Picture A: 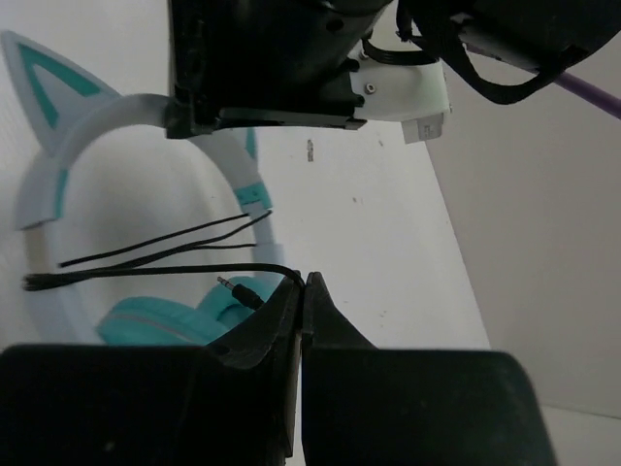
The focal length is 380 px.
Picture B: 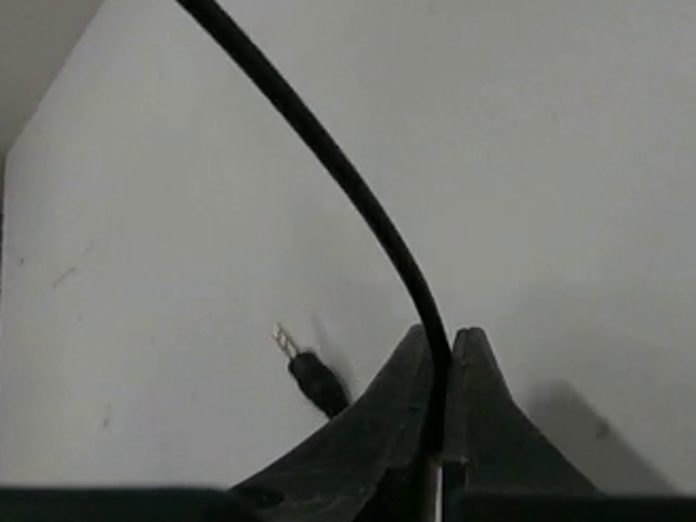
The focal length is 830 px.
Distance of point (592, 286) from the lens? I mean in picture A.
About 63.7 cm.
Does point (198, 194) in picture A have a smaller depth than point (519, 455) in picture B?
No.
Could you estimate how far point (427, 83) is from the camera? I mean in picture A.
About 20.4 cm.
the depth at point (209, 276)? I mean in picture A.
About 37.5 cm.
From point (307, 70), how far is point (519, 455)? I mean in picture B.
About 22.4 cm.
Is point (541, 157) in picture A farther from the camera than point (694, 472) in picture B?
Yes.
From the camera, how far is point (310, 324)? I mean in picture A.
About 9.0 cm.
